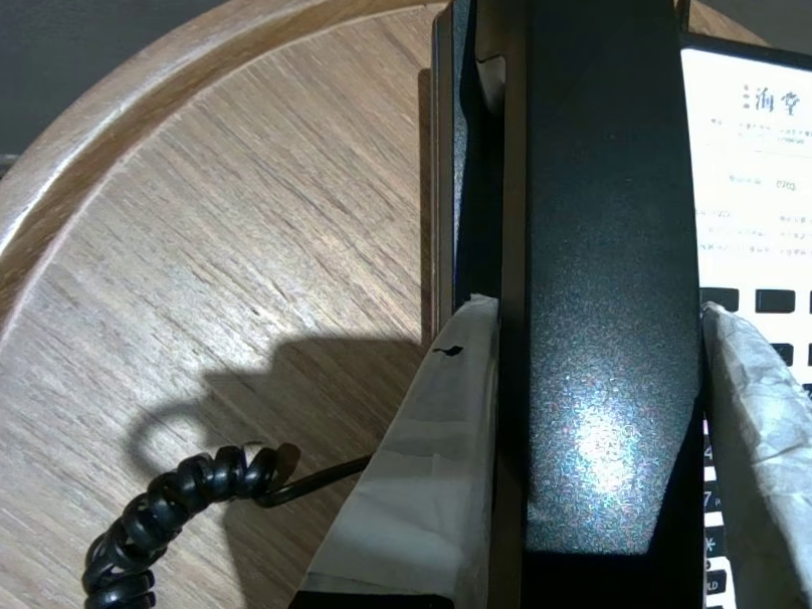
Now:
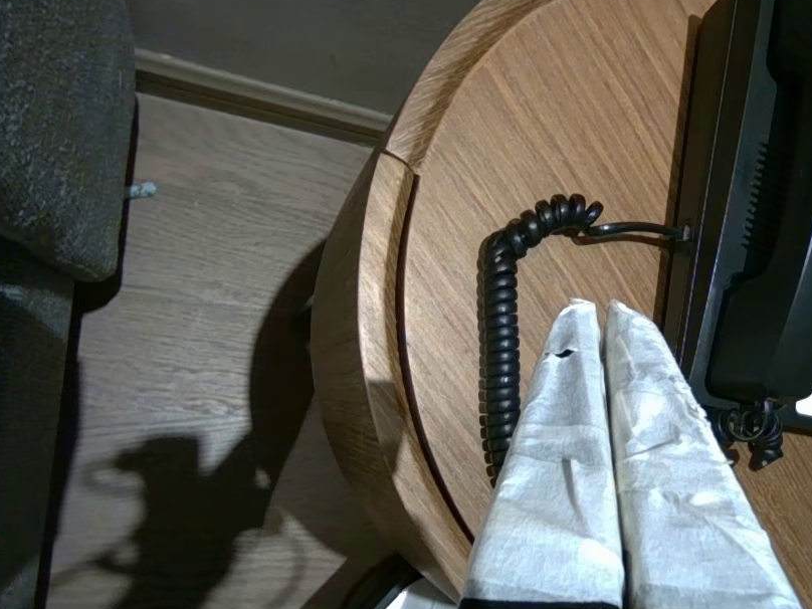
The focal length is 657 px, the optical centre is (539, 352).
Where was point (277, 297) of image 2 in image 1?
hidden
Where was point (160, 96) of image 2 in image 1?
hidden
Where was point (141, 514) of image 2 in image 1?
out of view
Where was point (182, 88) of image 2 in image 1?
hidden
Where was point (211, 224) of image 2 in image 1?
hidden
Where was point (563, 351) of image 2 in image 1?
moved
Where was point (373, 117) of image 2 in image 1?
hidden
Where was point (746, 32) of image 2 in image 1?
[444, 115]
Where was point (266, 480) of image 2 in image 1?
hidden
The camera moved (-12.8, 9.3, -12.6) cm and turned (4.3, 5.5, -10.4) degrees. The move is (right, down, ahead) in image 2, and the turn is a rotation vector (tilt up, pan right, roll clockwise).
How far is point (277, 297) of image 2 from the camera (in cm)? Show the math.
Same point in image 1: hidden, so can't triangulate
Estimated depth ~ 80.6 cm
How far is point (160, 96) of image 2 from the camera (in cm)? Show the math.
Same point in image 1: hidden, so can't triangulate
Estimated depth ~ 74.9 cm
